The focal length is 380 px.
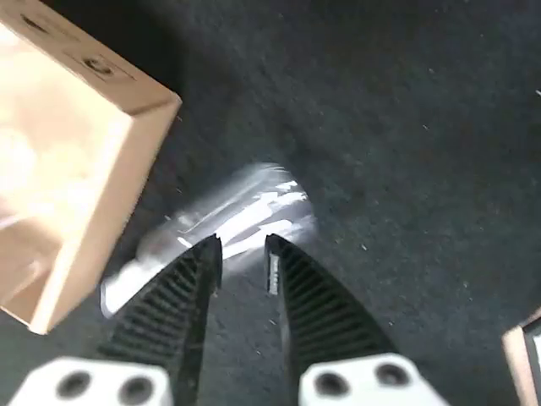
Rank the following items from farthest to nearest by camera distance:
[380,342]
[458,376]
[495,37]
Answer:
[458,376]
[495,37]
[380,342]

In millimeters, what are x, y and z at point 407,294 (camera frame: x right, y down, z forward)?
(78, 53, 212)

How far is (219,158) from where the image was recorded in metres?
0.210

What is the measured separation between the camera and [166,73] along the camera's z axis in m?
0.199

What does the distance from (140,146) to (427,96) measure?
0.135 metres

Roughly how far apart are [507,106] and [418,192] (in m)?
0.052

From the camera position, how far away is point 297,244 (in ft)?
0.718

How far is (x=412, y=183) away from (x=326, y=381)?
5.20 inches

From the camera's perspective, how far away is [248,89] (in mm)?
191

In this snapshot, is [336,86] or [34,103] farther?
[34,103]

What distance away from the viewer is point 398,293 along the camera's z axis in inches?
8.40

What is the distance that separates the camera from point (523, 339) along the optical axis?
8.09 inches

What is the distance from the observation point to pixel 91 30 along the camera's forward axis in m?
0.201

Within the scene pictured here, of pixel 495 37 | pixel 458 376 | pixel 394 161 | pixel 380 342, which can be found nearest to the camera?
pixel 380 342

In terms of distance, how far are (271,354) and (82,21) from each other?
0.748 feet

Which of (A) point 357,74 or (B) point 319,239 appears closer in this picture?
(A) point 357,74

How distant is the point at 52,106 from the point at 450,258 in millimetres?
237

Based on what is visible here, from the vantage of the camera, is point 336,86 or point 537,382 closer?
point 336,86

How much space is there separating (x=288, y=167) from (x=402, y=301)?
0.325ft

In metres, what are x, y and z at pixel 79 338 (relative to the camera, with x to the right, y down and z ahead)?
(-0.149, 0.113, 0.310)

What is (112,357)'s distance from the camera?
84mm

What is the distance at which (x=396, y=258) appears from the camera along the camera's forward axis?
20.5cm

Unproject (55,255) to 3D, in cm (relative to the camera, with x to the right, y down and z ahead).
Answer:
(-14.3, 3.9, 26.2)
